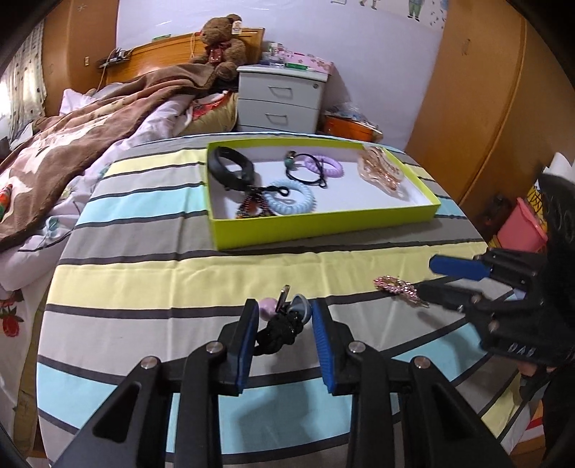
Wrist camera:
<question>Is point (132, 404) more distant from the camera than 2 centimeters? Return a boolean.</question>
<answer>true</answer>
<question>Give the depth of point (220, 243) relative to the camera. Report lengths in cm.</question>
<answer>around 17.5 centimeters</answer>
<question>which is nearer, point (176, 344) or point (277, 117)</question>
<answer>point (176, 344)</answer>
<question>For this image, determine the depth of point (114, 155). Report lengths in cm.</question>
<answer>around 37.3 centimeters</answer>
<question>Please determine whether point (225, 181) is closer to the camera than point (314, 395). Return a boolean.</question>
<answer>false</answer>
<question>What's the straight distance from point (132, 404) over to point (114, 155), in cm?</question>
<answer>around 55.1 centimeters</answer>
